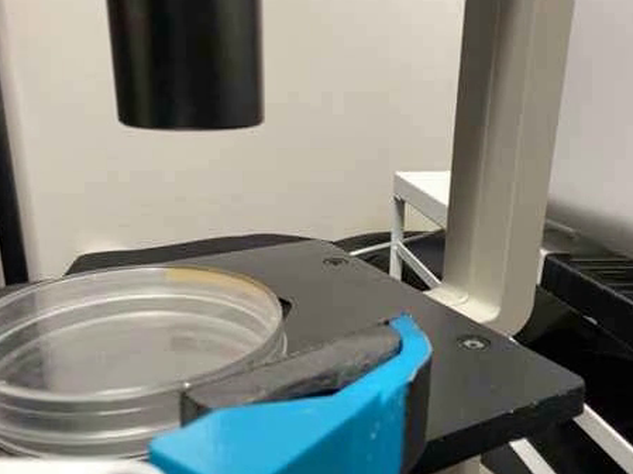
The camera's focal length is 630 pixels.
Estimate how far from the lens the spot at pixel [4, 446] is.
16.2 centimetres

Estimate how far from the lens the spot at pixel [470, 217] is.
28.8 centimetres

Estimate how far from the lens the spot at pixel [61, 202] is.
83.0 centimetres

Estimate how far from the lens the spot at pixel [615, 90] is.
35.6 centimetres

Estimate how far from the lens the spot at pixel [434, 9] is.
88.4 centimetres

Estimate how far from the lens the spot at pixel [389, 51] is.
88.4 centimetres

